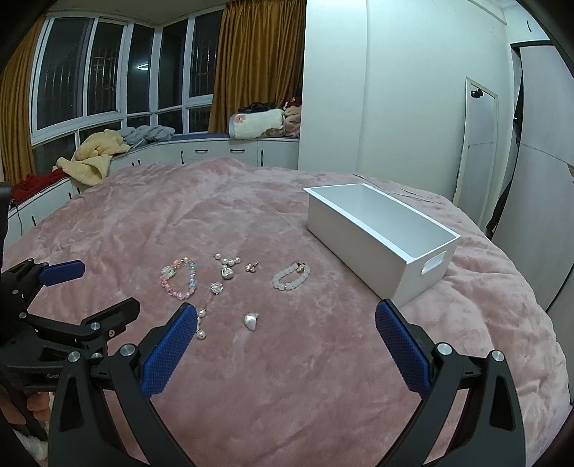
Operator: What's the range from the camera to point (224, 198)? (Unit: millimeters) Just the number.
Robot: 574
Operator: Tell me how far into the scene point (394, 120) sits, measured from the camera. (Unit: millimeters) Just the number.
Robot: 1160
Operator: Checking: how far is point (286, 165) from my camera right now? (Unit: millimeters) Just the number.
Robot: 1694
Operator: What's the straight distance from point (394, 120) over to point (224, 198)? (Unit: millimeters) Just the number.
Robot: 1235
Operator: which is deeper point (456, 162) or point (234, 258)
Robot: point (456, 162)
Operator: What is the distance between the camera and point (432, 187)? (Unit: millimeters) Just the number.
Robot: 1336
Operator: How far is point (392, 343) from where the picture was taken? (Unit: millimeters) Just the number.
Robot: 84
